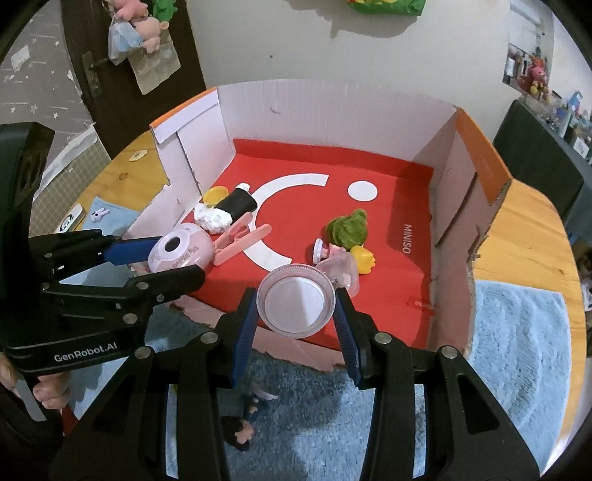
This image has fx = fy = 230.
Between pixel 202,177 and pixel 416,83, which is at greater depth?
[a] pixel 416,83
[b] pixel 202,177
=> a
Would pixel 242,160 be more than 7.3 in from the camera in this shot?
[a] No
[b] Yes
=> b
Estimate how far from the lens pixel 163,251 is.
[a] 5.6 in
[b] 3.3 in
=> a
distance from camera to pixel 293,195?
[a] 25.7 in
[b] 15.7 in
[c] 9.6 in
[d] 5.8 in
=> c
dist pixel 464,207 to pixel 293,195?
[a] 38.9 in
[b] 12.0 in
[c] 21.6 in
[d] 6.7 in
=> d
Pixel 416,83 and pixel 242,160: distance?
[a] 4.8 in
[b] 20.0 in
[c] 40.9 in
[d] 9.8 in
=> c
